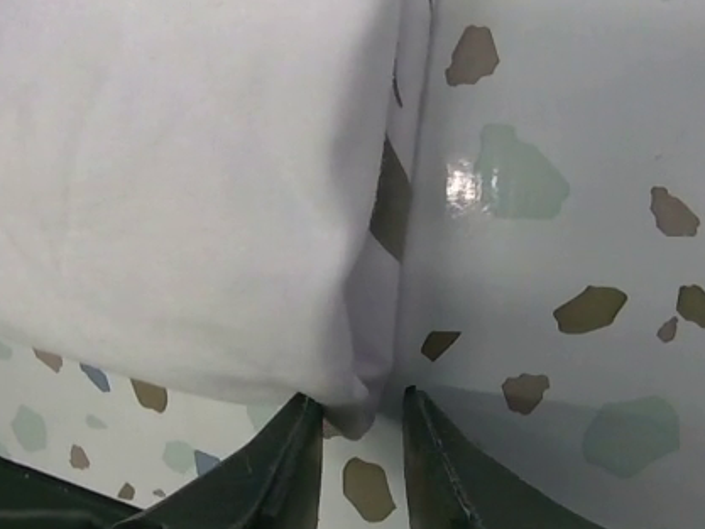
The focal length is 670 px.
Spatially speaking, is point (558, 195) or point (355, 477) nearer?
point (558, 195)

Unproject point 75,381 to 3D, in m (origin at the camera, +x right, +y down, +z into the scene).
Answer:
(-0.085, 0.036, 0.203)

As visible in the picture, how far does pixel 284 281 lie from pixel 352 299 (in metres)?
0.014

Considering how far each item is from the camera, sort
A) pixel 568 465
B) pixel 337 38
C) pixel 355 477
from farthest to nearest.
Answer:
pixel 355 477 > pixel 568 465 > pixel 337 38

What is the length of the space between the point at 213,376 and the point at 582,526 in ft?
0.289

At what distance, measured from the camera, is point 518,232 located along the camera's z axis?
12.7 cm

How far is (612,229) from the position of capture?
11.9cm

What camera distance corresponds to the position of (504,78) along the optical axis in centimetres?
12.0

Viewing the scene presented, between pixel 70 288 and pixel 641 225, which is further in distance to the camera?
pixel 70 288

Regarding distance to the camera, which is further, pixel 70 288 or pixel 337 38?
pixel 70 288

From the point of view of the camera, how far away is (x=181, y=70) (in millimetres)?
123

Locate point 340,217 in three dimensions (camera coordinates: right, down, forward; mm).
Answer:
(-2, -8, 116)

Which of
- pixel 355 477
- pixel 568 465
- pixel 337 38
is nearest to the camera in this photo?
pixel 337 38

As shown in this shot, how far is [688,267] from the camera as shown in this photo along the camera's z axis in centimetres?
11.4

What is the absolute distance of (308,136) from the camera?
0.114m

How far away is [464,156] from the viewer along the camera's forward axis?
12.7 centimetres

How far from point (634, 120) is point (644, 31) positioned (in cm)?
1.4

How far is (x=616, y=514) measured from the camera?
0.134 metres

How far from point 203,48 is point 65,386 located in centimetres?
13.1

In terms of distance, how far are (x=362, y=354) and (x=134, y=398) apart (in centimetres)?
8.9

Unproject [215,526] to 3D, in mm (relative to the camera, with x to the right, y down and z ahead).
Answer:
(-15, 29, 72)

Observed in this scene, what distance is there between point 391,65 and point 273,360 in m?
0.059

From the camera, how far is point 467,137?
126 mm
